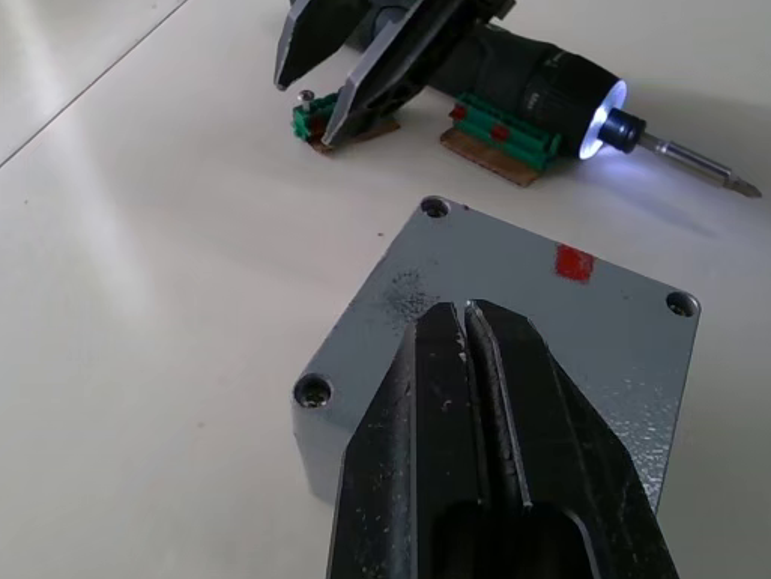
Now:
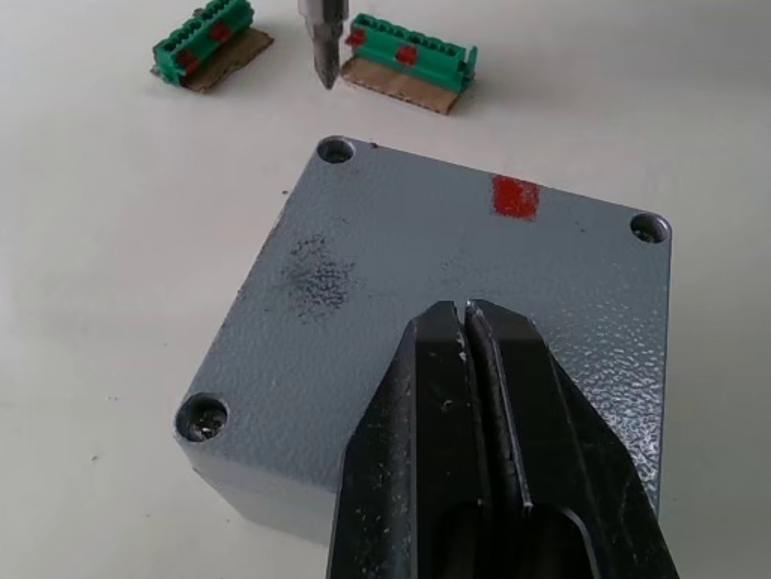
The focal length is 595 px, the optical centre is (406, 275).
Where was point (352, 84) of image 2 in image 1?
[449, 151]
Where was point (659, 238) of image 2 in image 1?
[689, 313]
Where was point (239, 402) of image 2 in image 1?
[341, 385]
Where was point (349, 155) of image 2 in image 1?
[445, 212]
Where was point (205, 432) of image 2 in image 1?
[311, 404]
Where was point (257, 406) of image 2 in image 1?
[353, 390]
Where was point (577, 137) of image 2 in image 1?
[641, 224]
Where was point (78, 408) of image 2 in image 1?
[193, 382]
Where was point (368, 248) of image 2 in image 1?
[452, 287]
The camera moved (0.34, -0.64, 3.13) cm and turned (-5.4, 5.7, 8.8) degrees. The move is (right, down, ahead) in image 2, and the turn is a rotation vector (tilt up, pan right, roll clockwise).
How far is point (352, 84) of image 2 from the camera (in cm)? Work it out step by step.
Same point in image 1: (449, 151)
Lens distortion: small
Corrected for the turn = (449, 151) rotated by (5.4, -5.7, -8.8) degrees = (366, 91)
Parallax in x = 366 - 352 = 14 px
Pixels from centre = 366 - 406 = -40 px
Depth = (focal length * move right - pixels from centre * move ahead) / parallax = (595 * 0.34 - (-40) * 3.13) / 14 = (202.3 - (-125.2)) / 14 = 327.5 / 14 = 23.4 cm
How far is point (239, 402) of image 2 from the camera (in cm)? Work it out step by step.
Same point in image 1: (341, 385)
Lens distortion: small
Corrected for the turn = (341, 385) rotated by (5.4, -5.7, -8.8) degrees = (295, 342)
Parallax in y = 342 - 402 = -60 px
Pixels from centre = 342 - 275 = 67 px
Depth = (focal length * move down - pixels from centre * move ahead) / parallax = (595 * (-0.64) - 67 * 3.13) / (-60) = (-380.8 - 209.71) / (-60) = -590.51 / (-60) = 9.8 cm
